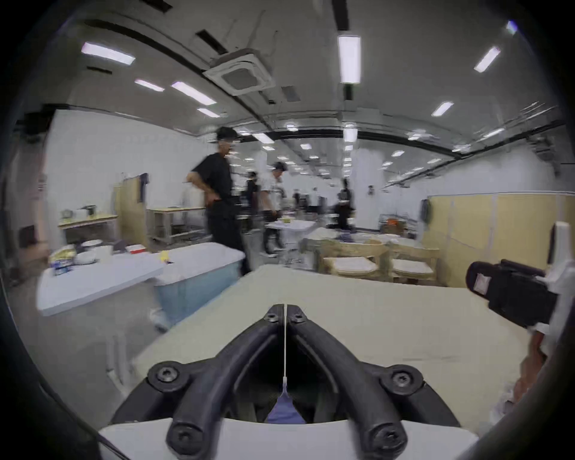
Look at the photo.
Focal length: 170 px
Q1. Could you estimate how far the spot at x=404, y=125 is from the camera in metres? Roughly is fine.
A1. It's roughly 5.3 m from the lens.

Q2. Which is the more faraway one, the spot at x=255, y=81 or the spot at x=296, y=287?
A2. The spot at x=255, y=81, by depth.

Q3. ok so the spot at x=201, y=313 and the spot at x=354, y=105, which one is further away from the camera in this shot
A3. That would be the spot at x=354, y=105.

